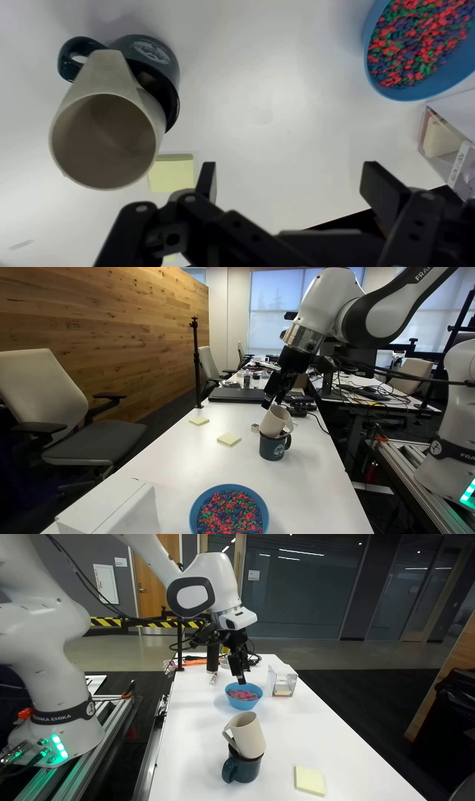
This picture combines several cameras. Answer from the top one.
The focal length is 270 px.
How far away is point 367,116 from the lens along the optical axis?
18.48 inches

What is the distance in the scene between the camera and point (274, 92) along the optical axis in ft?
1.367

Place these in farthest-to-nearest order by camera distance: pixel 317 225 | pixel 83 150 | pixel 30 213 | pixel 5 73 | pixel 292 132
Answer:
pixel 317 225, pixel 30 213, pixel 292 132, pixel 5 73, pixel 83 150

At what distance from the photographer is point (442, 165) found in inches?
19.02

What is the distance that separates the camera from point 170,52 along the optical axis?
1.154ft

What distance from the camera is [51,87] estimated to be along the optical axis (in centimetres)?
36.8

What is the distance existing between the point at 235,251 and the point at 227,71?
0.328 metres

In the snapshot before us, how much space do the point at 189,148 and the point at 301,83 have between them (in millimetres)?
210

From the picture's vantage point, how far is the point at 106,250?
8.6cm

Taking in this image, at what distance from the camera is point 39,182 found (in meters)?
0.469

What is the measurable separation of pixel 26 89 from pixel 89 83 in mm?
230

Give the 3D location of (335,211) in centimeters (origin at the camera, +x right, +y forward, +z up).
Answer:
(22.8, 64.8, -18.0)

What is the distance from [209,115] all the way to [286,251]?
36.2cm

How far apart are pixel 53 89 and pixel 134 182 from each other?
0.791 ft

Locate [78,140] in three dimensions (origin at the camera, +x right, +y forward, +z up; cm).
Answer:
(-15.0, 25.4, -0.5)

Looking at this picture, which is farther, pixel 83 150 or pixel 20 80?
pixel 20 80

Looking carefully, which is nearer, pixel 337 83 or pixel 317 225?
pixel 337 83

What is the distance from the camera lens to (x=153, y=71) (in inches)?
10.89

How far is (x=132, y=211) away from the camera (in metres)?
0.105

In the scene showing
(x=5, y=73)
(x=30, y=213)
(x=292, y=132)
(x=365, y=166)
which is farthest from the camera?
(x=30, y=213)

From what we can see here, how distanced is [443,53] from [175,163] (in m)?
0.435

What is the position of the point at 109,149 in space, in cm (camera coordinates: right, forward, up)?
(-13.8, 28.8, -1.5)

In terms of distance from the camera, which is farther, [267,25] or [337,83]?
[337,83]
